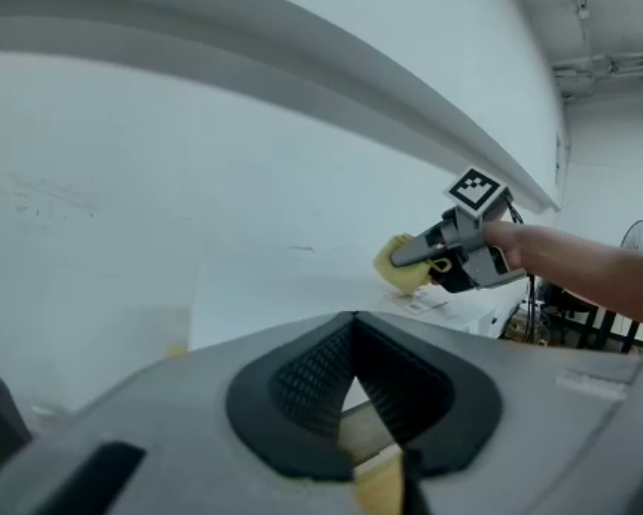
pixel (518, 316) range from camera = 170.9 cm
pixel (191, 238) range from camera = 47.7 cm
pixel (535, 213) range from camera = 158.9 cm
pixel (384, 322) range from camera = 10.2 cm
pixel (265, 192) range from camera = 52.3 cm
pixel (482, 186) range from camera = 23.9 cm
